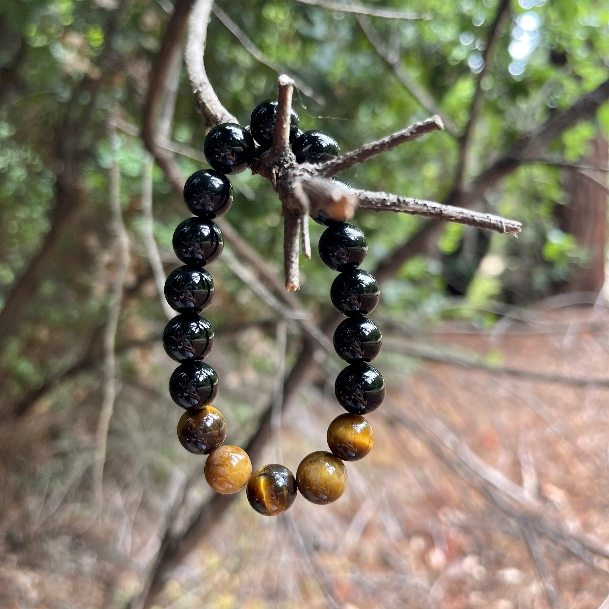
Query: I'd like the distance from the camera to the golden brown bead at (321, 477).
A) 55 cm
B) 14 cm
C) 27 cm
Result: B
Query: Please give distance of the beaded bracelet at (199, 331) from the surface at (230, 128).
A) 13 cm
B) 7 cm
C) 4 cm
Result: C
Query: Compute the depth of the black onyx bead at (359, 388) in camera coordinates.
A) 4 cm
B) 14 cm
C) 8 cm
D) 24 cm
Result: B
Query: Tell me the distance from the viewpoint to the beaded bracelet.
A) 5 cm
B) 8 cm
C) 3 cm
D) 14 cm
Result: D
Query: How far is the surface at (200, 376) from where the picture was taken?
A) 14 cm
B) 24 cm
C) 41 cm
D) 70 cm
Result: A
